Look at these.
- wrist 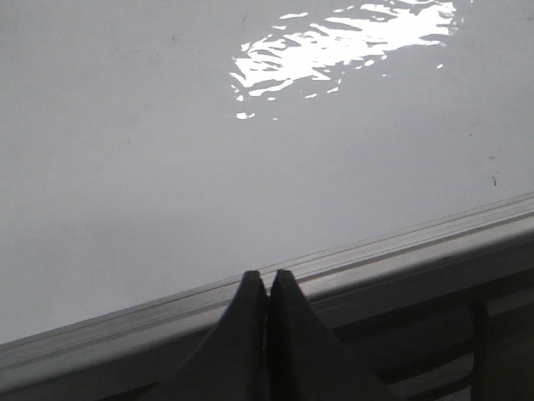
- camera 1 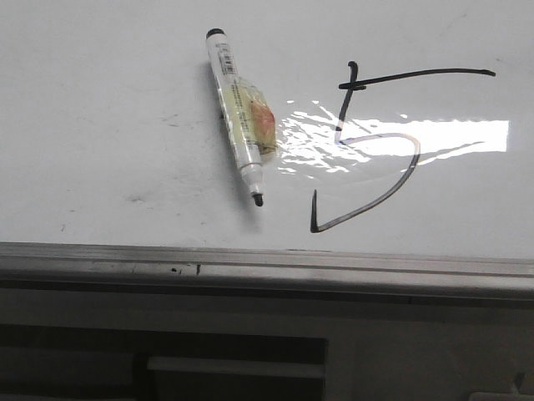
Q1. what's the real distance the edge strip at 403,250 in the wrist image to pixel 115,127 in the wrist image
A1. 0.147m

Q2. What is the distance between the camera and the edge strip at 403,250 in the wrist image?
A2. 0.186m

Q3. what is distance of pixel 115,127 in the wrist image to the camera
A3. 0.203m

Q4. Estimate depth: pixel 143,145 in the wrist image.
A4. 0.202m

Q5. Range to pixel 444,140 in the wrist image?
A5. 0.208m

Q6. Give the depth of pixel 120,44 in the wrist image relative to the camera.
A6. 0.211m

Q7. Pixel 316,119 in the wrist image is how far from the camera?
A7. 0.208m

